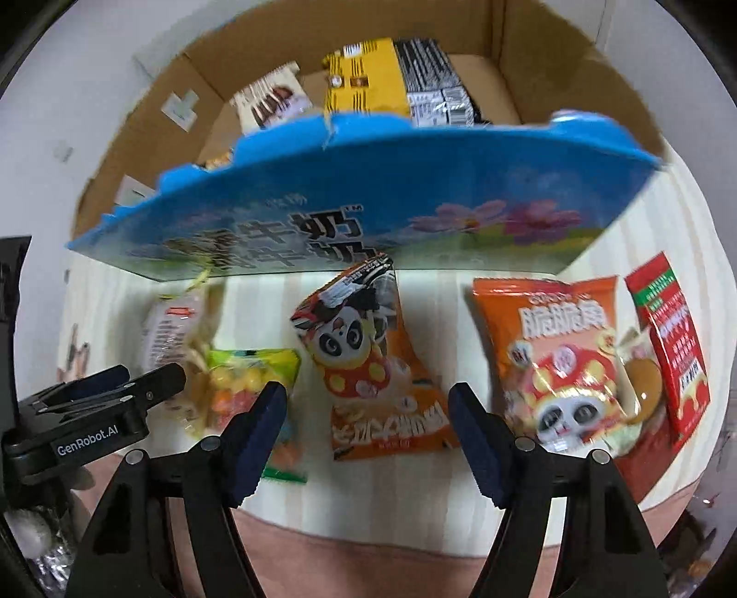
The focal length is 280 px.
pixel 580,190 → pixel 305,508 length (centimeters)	22.7
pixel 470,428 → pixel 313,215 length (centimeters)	9.2
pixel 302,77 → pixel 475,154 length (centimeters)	26.1
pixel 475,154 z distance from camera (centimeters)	6.1
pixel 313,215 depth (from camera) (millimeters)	100
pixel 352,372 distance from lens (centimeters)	14.3
